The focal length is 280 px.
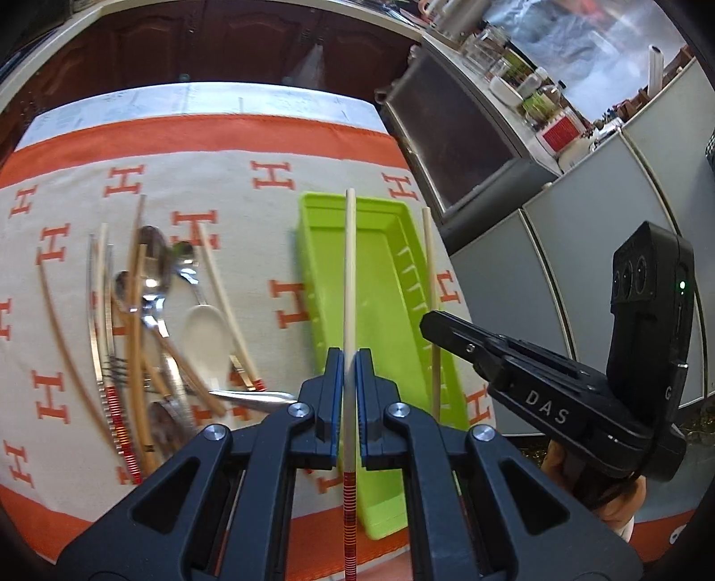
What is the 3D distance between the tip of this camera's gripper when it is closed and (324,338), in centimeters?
7.1

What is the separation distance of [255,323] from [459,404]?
19.4 cm

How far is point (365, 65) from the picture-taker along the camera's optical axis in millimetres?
774

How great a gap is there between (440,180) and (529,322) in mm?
470

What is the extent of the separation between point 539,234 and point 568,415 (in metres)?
0.582

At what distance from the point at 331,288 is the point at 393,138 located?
0.296 meters

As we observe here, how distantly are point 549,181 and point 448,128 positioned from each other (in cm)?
33.2

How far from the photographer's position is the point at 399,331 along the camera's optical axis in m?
0.270

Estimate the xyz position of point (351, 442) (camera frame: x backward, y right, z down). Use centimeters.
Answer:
(-11.6, 0.1, 7.8)

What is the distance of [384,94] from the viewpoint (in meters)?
0.904

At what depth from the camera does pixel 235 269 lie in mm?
229

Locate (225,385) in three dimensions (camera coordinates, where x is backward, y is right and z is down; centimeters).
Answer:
(-18.6, -9.7, 8.2)

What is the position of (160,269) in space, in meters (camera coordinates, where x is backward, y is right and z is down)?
(-0.188, -0.157, -0.009)

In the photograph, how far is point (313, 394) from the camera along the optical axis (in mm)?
90

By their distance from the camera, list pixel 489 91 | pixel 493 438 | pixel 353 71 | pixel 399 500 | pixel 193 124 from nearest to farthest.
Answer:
1. pixel 493 438
2. pixel 399 500
3. pixel 193 124
4. pixel 489 91
5. pixel 353 71

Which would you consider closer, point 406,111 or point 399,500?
point 399,500

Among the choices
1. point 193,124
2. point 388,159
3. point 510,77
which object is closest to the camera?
point 193,124

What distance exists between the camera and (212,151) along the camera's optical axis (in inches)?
10.40

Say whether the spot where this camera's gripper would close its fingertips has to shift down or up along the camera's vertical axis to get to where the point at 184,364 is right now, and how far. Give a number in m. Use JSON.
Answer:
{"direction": "down", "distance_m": 0.028}

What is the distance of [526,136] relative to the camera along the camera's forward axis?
0.527 m

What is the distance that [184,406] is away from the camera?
0.554ft

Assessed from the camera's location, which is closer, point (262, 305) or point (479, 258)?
point (262, 305)

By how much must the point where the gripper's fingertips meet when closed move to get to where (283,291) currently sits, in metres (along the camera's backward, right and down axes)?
(-0.110, -0.059, -0.025)

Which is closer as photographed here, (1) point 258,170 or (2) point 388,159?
(1) point 258,170

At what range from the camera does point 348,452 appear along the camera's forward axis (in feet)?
0.371

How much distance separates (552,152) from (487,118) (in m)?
0.225

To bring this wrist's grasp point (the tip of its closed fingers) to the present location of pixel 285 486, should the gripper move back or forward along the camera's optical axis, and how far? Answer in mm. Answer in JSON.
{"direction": "back", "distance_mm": 79}
